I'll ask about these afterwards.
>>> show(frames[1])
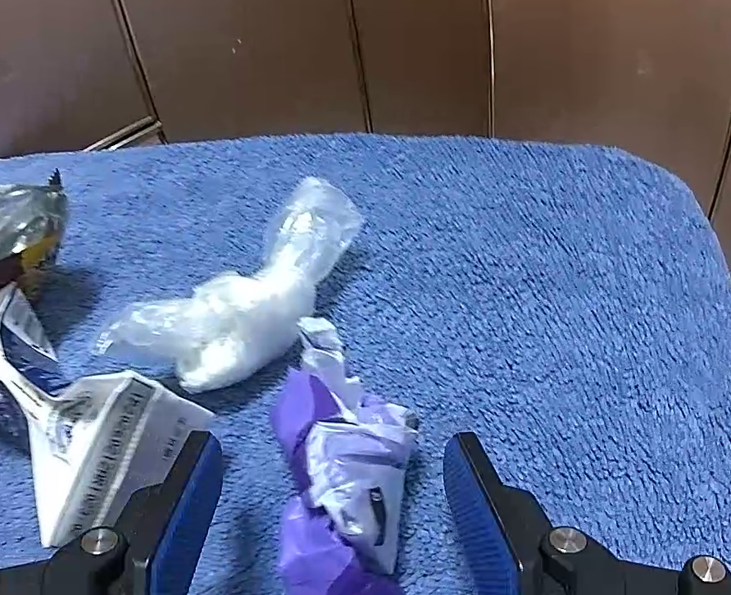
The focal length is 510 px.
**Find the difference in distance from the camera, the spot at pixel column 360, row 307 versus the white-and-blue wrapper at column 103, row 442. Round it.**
8 centimeters

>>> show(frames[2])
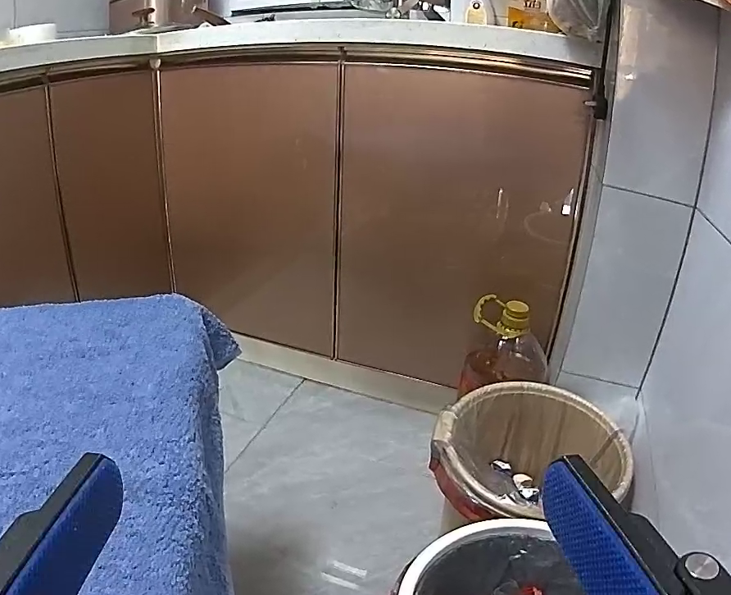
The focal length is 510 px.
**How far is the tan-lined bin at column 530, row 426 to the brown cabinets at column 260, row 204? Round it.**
68 centimeters

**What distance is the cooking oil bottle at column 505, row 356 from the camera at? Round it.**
85 centimeters

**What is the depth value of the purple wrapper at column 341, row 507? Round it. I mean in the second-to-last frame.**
11 centimeters

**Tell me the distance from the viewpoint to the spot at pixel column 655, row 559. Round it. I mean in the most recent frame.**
7 centimeters

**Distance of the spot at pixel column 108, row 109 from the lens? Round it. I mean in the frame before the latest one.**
46 centimeters

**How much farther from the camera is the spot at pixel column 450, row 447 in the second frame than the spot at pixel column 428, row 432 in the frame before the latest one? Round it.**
47 centimeters

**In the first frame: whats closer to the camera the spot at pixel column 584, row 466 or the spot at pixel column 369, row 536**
the spot at pixel column 369, row 536

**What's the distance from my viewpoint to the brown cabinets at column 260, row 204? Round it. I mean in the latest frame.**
103 centimeters

